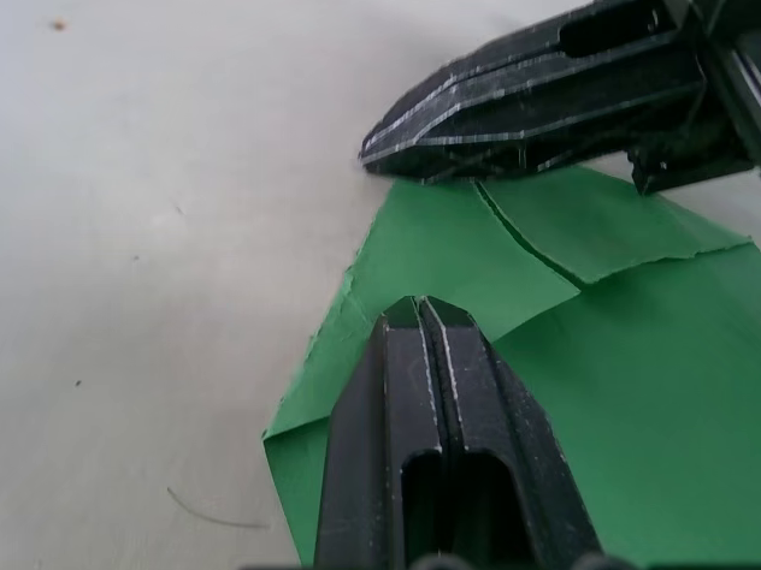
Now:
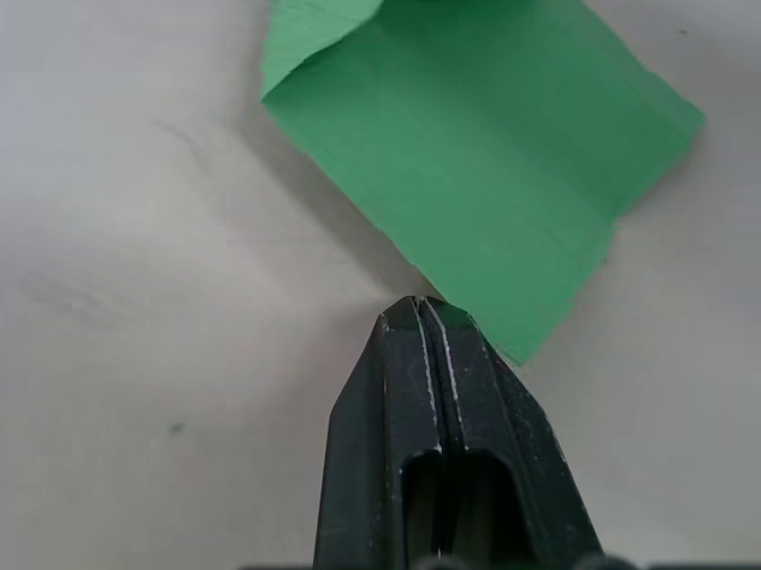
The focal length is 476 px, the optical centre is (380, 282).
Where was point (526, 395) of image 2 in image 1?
on the gripper
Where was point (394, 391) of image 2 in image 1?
on the gripper
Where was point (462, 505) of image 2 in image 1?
on the gripper
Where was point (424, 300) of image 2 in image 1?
on the gripper
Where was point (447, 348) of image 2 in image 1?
on the gripper
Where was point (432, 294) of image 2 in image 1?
moved
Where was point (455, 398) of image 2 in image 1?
on the gripper
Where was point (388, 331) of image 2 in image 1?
on the gripper
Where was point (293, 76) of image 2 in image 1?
hidden
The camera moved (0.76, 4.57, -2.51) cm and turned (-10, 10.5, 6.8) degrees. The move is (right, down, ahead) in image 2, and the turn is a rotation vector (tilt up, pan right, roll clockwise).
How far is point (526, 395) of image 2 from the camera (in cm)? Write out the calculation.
Match in image 1: it moves with the camera, so can't triangulate
Depth ≈ 6.8 cm
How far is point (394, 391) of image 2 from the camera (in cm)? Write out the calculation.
Match in image 1: it moves with the camera, so can't triangulate
Depth ≈ 6.4 cm
